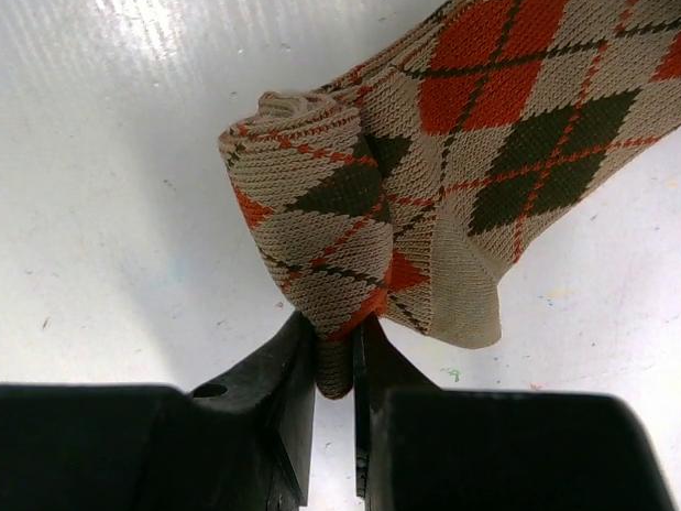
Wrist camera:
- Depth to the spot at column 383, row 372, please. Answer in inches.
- About 3.3 inches.
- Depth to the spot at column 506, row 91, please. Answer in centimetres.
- About 12.3 centimetres.
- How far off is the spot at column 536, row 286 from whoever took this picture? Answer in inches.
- About 6.4 inches.
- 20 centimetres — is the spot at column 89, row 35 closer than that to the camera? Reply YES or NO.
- YES.
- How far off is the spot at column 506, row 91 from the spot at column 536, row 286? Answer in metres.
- About 0.077 metres.
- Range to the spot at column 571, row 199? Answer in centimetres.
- About 13.9 centimetres.
